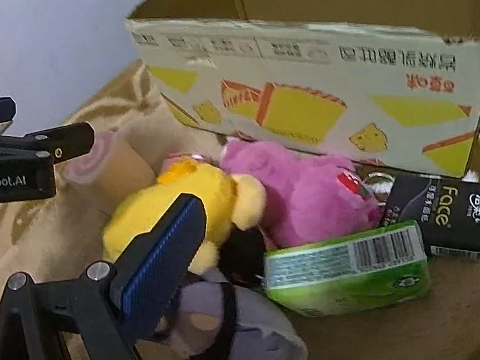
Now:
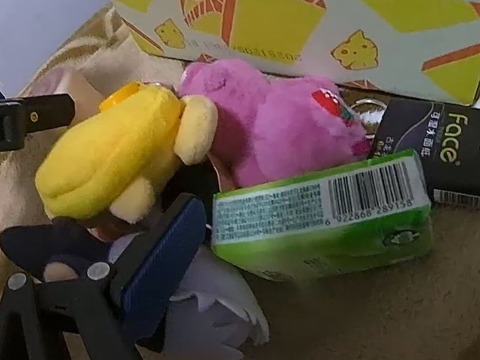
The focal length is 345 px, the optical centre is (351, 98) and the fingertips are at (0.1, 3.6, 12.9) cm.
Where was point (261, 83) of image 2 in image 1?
[294, 163]
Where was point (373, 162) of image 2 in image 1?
[385, 230]
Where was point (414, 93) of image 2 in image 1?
[416, 169]
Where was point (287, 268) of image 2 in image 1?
[321, 306]
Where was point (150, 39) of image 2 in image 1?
[187, 113]
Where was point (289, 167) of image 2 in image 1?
[319, 231]
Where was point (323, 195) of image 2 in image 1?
[350, 253]
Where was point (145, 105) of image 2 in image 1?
[206, 184]
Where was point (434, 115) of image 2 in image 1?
[431, 188]
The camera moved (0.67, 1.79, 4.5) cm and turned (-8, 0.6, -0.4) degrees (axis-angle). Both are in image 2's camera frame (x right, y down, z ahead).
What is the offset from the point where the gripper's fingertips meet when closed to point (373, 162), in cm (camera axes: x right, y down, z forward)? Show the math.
In image 1: (385, 230)
Lens distortion: too large to triangulate
Depth by eye ~ 11.1 cm
Right of the camera = (x - centre x) * depth / focal length = (373 - 351) * 11.1 / 345 = 0.7 cm
Down from the camera = (y - centre y) * depth / focal length = (162 - 98) * 11.1 / 345 = 2.1 cm
From the fingertips = (right, down, depth) - fingertips = (0.7, 2.1, 11.1) - (0.1, 3.6, 12.9) = (0.6, -1.5, -1.8) cm
Would the fingertips close on that exact spot? no
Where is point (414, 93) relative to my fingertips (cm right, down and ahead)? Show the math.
In image 1: (416, 169)
Lens distortion: too large to triangulate
Depth by eye ~ 18.1 cm
Right of the camera = (x - centre x) * depth / focal length = (414 - 351) * 18.1 / 345 = 3.3 cm
Down from the camera = (y - centre y) * depth / focal length = (93 - 98) * 18.1 / 345 = -0.3 cm
From the fingertips = (right, down, depth) - fingertips = (3.3, -0.3, 18.1) - (0.1, 3.6, 12.9) = (3.2, -3.9, 5.2) cm
Would the fingertips close on that exact spot? no
